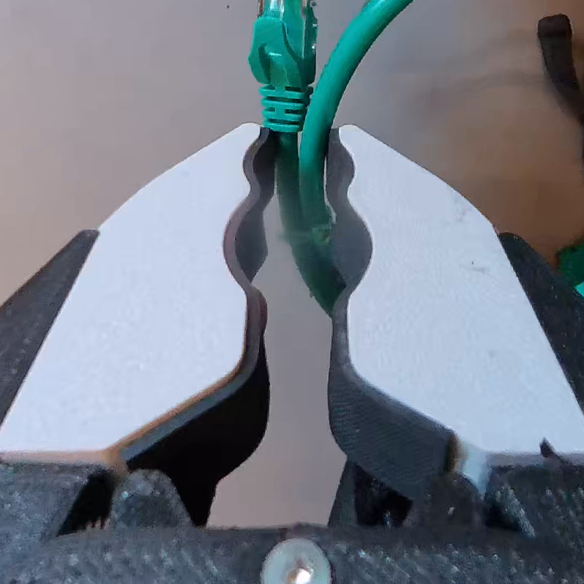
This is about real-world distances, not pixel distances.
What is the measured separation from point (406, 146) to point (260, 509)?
14.9 cm

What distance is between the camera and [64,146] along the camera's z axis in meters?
0.196

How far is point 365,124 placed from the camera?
0.714ft

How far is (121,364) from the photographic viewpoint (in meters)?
0.076

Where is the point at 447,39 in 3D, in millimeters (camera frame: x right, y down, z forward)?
(62, -100, 217)

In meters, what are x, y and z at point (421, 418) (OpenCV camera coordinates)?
(0.015, 0.013, 0.071)

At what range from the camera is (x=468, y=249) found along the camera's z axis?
0.092m

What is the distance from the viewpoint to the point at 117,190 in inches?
8.01

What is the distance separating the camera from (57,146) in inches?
7.70

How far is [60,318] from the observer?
0.082m

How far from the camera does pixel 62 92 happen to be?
192mm

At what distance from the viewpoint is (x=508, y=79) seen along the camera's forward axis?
0.226 metres

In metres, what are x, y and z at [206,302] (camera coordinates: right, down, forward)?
(-0.012, 0.001, 0.084)
